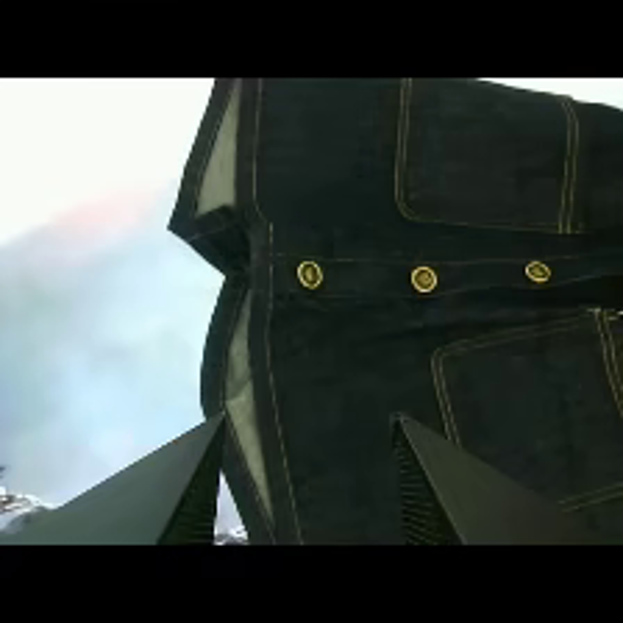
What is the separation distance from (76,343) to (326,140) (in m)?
0.229

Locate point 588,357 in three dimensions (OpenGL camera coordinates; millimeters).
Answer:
(211, -25, -473)

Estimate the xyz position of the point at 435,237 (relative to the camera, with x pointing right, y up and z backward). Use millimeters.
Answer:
(107, 62, -493)

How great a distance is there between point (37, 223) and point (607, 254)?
0.417 m

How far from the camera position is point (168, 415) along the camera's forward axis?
0.449 meters

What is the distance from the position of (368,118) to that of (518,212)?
13.2cm

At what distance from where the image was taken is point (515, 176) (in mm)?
500

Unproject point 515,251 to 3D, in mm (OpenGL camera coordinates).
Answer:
(166, 52, -493)

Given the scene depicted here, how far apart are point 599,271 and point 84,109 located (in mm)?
404

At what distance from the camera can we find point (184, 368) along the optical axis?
459mm

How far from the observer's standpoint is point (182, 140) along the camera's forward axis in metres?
0.516

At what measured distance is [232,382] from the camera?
457 mm

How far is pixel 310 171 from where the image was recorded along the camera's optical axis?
0.485m

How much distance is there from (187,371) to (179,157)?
16.9 centimetres

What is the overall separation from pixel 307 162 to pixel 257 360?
5.87 inches

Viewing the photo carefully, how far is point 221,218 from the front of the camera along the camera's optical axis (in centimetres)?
48.4

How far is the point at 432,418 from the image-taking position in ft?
1.487

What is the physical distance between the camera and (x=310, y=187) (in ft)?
1.591
